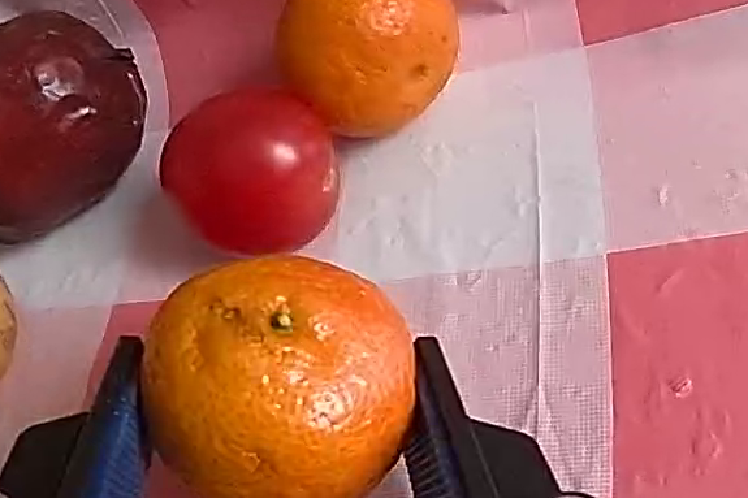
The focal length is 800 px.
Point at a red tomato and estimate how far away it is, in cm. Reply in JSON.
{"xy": [250, 165], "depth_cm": 15.7}
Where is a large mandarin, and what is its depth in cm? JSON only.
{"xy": [279, 388], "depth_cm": 9.5}
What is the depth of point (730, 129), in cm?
14.1
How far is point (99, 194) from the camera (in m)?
0.208
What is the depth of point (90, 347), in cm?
18.2
